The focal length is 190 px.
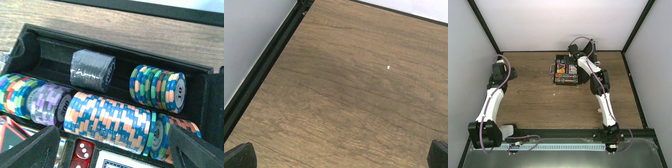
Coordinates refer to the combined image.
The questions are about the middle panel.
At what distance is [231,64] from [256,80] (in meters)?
0.054

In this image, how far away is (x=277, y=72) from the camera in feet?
1.184

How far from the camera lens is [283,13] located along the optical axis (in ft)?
1.572

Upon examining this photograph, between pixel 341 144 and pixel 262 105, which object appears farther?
pixel 262 105

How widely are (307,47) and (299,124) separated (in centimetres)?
16.4

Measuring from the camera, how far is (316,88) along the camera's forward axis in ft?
1.131

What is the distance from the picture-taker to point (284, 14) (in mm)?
487

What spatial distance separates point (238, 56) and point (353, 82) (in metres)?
0.231

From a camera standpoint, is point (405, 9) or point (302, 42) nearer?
point (302, 42)

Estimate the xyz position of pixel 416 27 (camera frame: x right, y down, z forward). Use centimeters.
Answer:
(18.6, -13.1, 42.8)

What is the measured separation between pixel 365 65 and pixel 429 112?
14.7cm

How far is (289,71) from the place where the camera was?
1.188 feet

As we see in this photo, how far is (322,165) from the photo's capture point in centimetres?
28.2

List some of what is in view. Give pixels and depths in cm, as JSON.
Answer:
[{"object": "table", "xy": [367, 89], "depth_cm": 34.7}]

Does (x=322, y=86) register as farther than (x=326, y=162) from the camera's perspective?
Yes

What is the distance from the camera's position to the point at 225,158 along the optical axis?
74 millimetres

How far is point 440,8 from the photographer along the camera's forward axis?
1.435ft

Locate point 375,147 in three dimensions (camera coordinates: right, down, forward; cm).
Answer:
(6.3, 10.2, 29.5)
